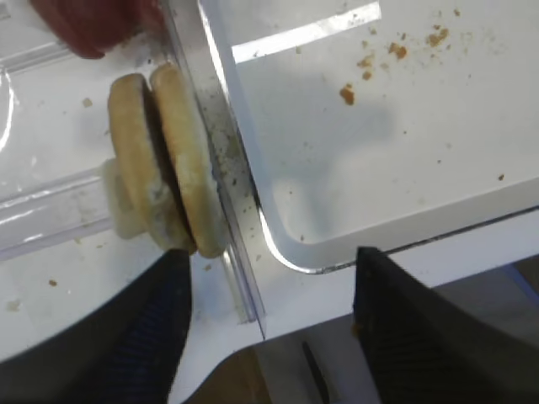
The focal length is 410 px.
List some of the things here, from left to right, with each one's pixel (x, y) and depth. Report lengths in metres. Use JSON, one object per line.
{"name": "brown crumb", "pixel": [346, 93], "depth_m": 0.246}
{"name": "brown crumb", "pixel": [367, 61], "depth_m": 0.244}
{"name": "white tray", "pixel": [386, 124], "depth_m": 0.249}
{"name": "brown crumb", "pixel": [400, 51], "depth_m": 0.244}
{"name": "brown crumb", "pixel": [434, 39], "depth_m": 0.244}

